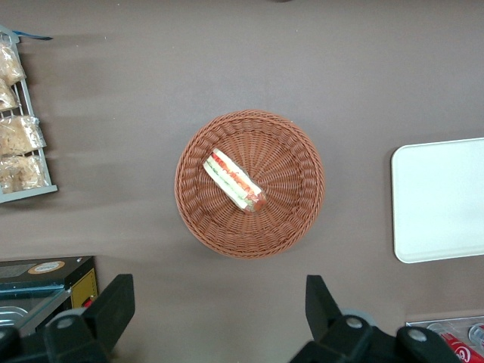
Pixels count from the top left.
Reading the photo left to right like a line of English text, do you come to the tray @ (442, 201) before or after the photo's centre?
after
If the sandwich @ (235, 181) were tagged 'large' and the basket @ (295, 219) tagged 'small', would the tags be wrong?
yes
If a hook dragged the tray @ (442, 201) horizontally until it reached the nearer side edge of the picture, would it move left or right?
right
